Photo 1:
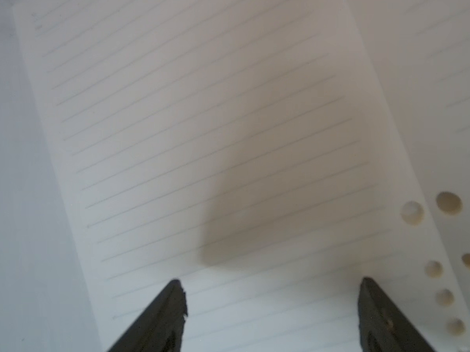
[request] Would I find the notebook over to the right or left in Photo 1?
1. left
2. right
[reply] 2
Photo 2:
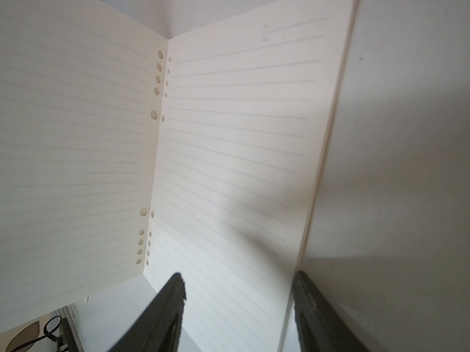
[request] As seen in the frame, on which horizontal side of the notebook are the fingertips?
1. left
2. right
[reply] 2
